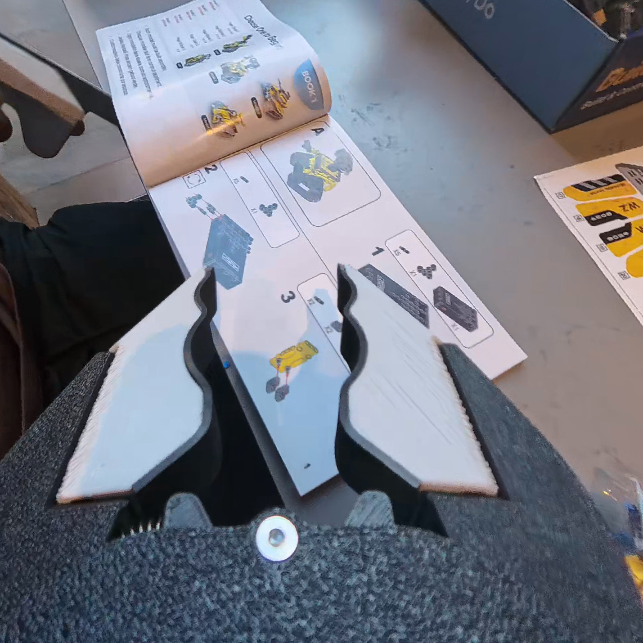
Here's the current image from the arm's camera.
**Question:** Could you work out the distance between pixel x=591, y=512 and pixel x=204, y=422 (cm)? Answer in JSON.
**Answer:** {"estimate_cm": 6.8}

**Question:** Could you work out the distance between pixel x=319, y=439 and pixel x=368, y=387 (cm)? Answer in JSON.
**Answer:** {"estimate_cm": 9.2}

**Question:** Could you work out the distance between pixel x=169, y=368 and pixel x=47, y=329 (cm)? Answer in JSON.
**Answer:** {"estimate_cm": 25.8}

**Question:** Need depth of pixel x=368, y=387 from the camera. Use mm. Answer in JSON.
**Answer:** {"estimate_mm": 84}

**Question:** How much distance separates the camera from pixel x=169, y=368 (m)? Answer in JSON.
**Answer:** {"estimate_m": 0.083}

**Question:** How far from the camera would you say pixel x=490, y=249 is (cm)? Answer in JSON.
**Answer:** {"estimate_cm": 21.4}

